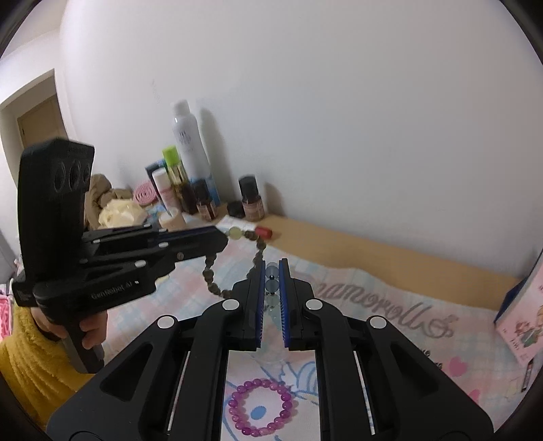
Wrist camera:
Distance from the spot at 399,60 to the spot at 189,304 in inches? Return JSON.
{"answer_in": 16.8}

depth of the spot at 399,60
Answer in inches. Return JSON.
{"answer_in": 6.5}

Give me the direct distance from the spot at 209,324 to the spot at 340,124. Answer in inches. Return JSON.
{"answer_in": 11.1}

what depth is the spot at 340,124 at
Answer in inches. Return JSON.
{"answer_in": 10.3}

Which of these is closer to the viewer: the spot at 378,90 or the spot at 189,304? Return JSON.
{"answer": "spot at 378,90"}

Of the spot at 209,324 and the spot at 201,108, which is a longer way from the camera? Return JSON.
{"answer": "spot at 201,108"}

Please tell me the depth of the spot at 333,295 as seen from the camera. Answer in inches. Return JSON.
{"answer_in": 9.5}

